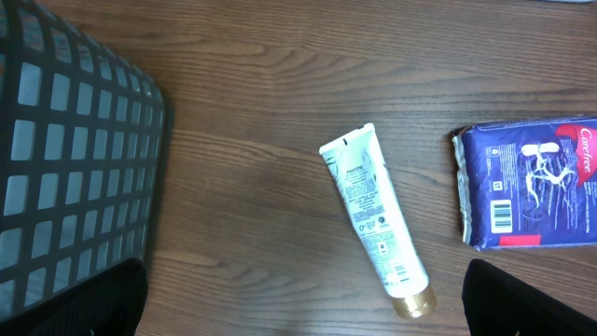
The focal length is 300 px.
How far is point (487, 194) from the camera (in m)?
0.301
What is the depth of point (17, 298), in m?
0.209
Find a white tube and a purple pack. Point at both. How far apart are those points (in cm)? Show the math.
White tube: pixel (351, 154), depth ≈ 34.7 cm
Purple pack: pixel (527, 159), depth ≈ 29.0 cm
Difference in the image plane ≈ 16.2 cm
Depth difference = 34.7 - 29.0 = 5.7 cm
Total distance = √(difference in the image plane² + depth difference²) = √(16.2² + 5.7²) = 17.2 cm
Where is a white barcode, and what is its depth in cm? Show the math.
Location: (502, 204)
Edge pixels: (501, 200), (501, 232)
Size in the image = 232 - 200 = 32 px
Physical size ≈ 3.3 cm
Distance from the camera = focal length × physical size / size in the image = 300 × 3.3 / 32 = 30.9 cm
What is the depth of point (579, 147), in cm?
28.5
